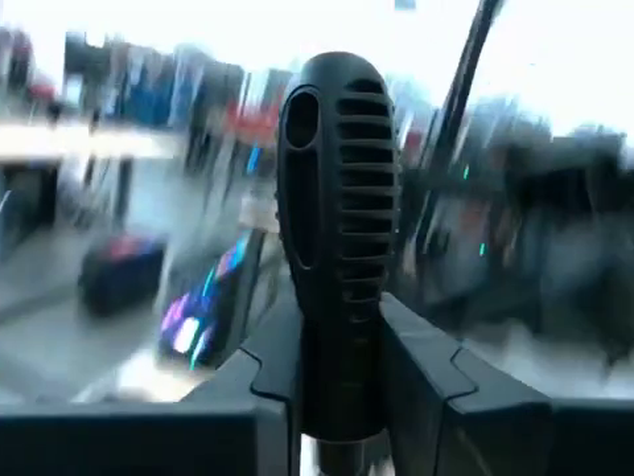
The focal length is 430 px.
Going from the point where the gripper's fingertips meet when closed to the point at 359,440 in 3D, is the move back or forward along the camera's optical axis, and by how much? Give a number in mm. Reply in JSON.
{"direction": "back", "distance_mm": 22}

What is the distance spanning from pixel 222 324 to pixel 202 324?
11.1cm

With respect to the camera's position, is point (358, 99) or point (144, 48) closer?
point (358, 99)

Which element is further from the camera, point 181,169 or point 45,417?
point 181,169

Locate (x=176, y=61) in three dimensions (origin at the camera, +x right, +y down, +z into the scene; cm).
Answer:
(-119.9, -150.1, 359.8)

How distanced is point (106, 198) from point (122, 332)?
1.66 meters

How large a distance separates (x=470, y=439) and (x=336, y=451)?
0.125 feet

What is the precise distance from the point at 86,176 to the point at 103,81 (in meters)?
0.82

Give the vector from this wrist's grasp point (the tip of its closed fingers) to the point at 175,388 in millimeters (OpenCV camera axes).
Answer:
(-251, 238, 613)

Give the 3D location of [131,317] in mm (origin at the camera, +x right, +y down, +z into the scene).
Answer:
(-1089, 468, 2461)

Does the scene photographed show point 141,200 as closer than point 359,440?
No

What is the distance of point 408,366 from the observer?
77 millimetres

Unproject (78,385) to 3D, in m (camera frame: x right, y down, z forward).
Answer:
(-1.048, 0.647, 1.827)

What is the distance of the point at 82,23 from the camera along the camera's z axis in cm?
345.4

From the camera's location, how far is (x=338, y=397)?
0.284ft

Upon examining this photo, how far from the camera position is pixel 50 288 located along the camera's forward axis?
2.55 meters

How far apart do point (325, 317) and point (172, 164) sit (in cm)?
389.3

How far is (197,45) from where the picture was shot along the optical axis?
3567 mm

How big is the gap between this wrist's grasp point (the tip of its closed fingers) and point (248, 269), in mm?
1866

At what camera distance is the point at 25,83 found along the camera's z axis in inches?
124.22

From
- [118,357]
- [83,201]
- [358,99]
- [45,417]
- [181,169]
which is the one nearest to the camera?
[45,417]

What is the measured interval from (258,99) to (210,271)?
80.75 inches

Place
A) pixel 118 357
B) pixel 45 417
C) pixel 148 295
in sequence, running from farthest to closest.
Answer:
1. pixel 148 295
2. pixel 118 357
3. pixel 45 417

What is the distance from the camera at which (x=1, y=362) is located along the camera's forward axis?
184.5 centimetres

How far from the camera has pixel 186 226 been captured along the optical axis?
12.301 ft

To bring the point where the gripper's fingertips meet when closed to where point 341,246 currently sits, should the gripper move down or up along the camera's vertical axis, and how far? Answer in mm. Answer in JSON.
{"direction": "up", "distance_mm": 18}

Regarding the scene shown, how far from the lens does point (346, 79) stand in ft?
0.27
